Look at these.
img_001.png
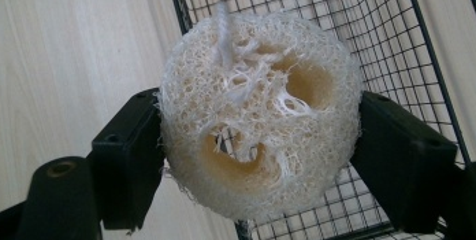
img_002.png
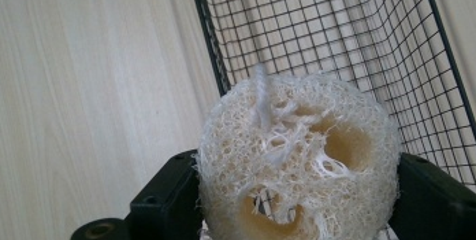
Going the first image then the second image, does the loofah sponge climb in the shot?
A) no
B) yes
A
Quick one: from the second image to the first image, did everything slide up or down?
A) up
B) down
A
